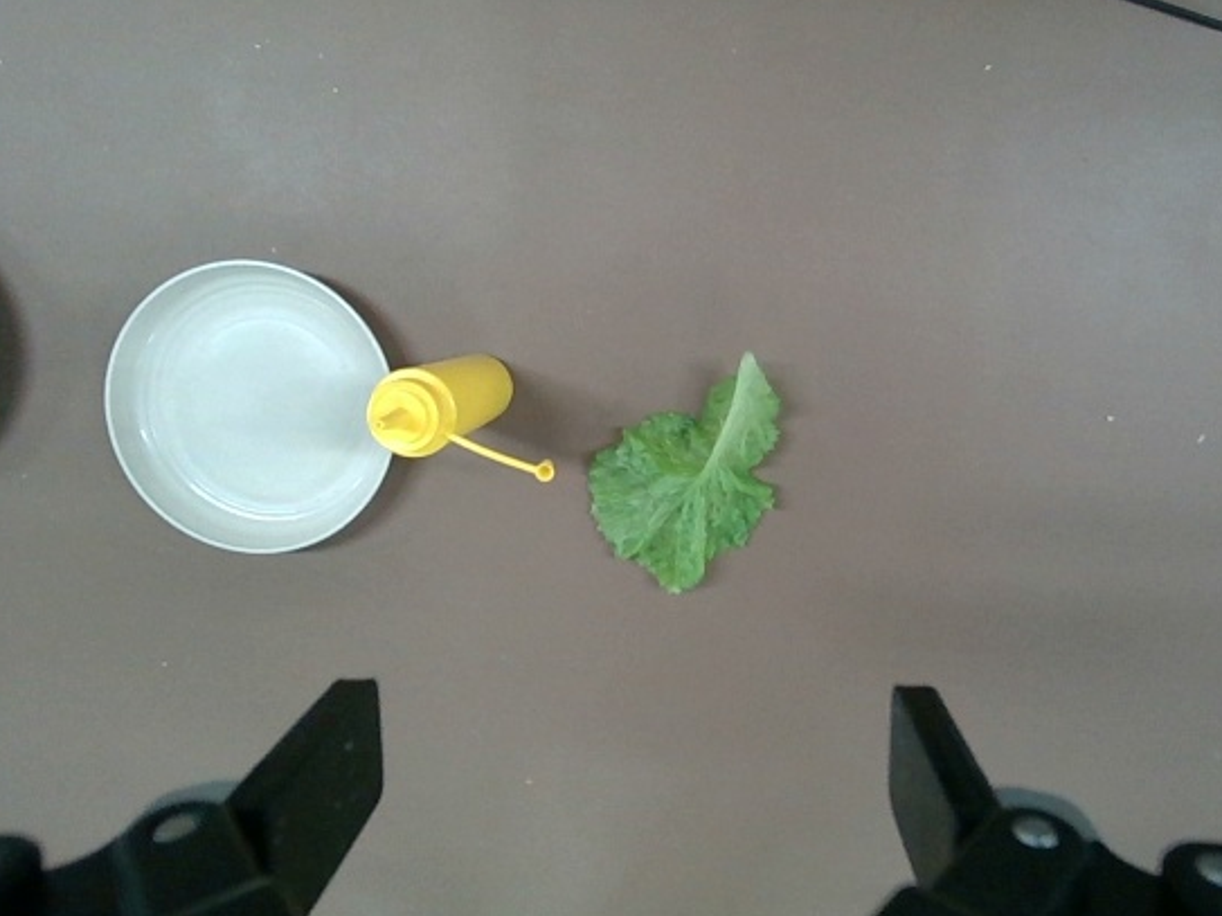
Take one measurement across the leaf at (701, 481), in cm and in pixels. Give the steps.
Real span: about 13.7 cm
Endpoints: (609, 540), (776, 434)
Span in the image = sqrt((776 - 609)^2 + (540 - 434)^2) = 198 px
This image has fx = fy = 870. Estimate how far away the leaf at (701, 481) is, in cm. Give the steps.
Depth = focal length * real span / span in the image = 870 * 13.7 / 198 = 60.2 cm
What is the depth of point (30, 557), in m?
0.62
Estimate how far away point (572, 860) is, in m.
0.64
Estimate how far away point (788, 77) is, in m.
0.57
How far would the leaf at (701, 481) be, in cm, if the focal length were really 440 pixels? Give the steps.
Depth = focal length * real span / span in the image = 440 * 13.7 / 198 = 30.4 cm
